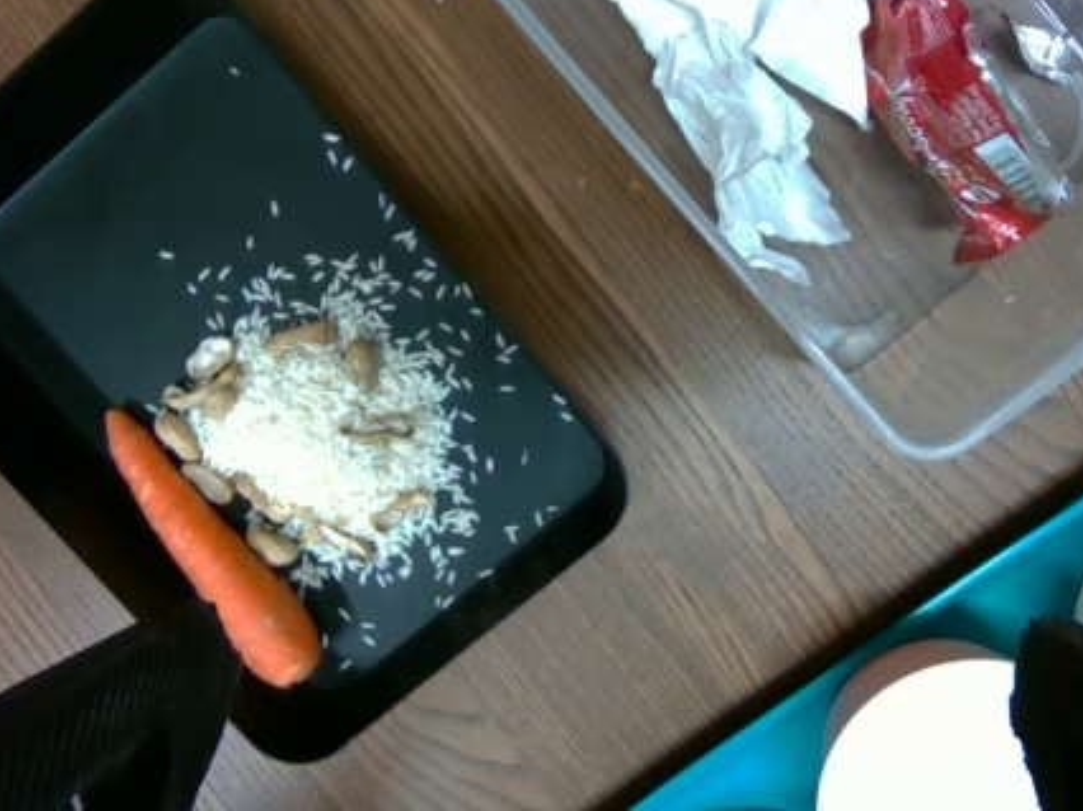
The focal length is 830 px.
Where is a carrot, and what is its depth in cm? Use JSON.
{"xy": [270, 629], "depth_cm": 32.6}
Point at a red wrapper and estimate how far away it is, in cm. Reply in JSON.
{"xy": [936, 102], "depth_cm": 30.9}
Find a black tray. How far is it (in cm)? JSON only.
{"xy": [123, 158], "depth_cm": 33.1}
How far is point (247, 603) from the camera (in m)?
0.326
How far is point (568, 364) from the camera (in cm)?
34.3
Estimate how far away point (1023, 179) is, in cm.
30.9
